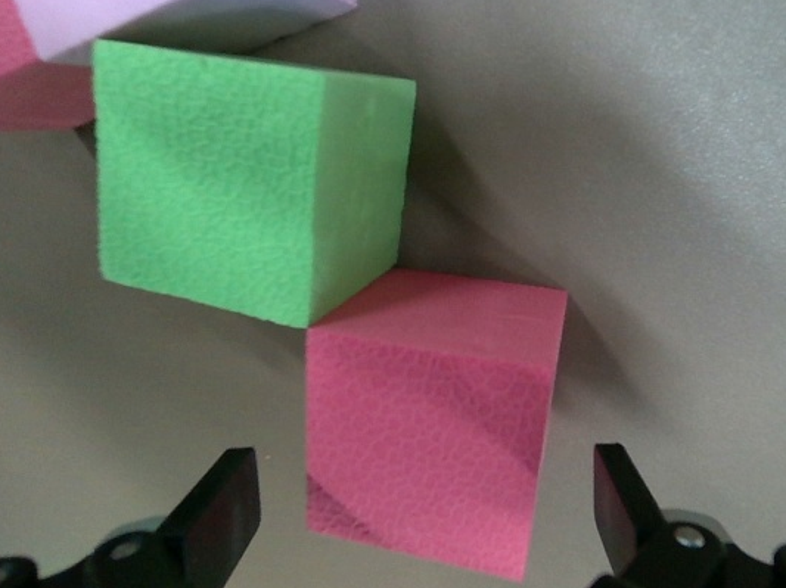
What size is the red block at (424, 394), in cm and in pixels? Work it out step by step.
True size ≈ 7.9 cm
Endpoints: (401, 551), (443, 274)
Size in pixels = √((443 − 401)² + (551 − 274)²) = 280 px
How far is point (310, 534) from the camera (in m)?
0.229
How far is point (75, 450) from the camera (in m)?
0.246
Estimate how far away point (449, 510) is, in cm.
13.7
